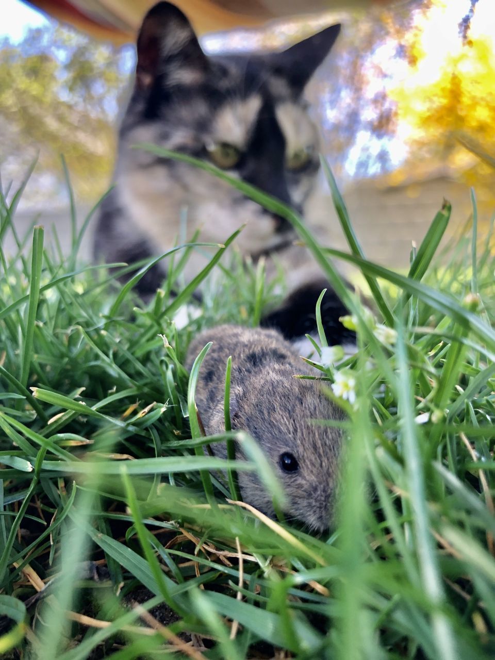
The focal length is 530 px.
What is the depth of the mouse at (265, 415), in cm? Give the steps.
Endpoints: (212, 327), (327, 531)
Actual span ≈ 4.8 cm
Span in pixels = √((327 − 212)² + (531 − 327)²) = 234 px
Distance from the camera = focal length × actual span ÷ span in pixels = 530 × 4.8 ÷ 234 = 10.9 cm
